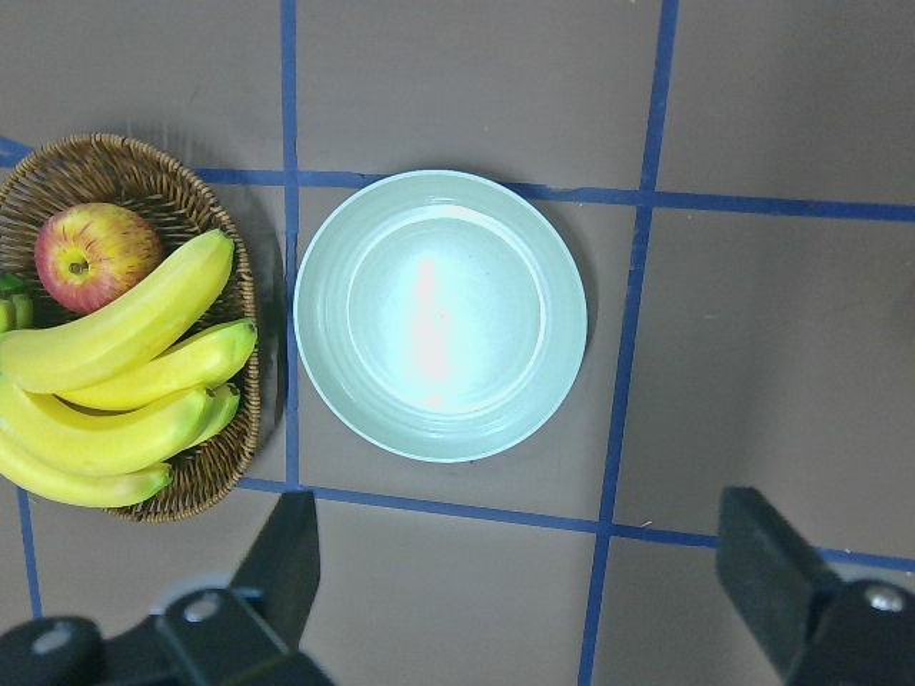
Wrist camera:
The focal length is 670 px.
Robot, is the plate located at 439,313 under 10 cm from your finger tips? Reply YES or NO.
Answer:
NO
